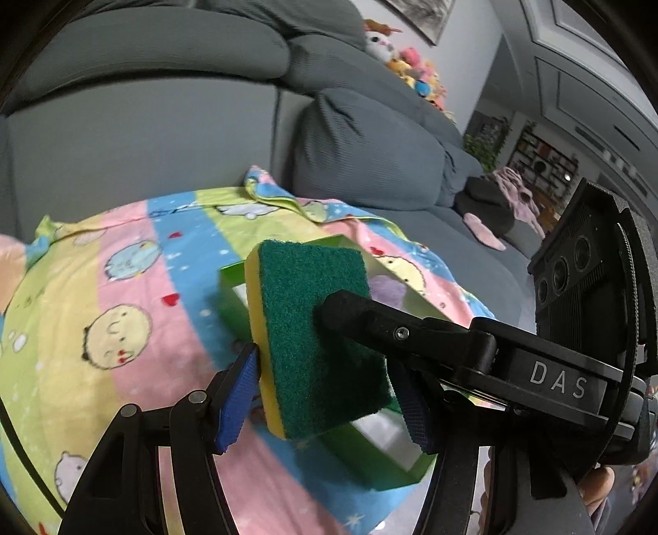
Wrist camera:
depth of the spot at pixel <357, 359>
I need it in mm. Format: JSON

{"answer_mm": 115}

What's the camera's distance to the spot at pixel <231, 115>? I need it in mm. Format: JSON

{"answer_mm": 485}

Which object lies further away from the lens, the spot at pixel <159, 161> or the spot at pixel <477, 126>? Format: JSON

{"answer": "spot at pixel <477, 126>"}

Okay, the spot at pixel <164, 380> versus the spot at pixel <462, 177>: which one's closer to the camera? Format: JSON

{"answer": "spot at pixel <164, 380>"}

What's the range from the camera to the spot at pixel <272, 74>? I need it in mm. Format: JSON

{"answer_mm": 472}

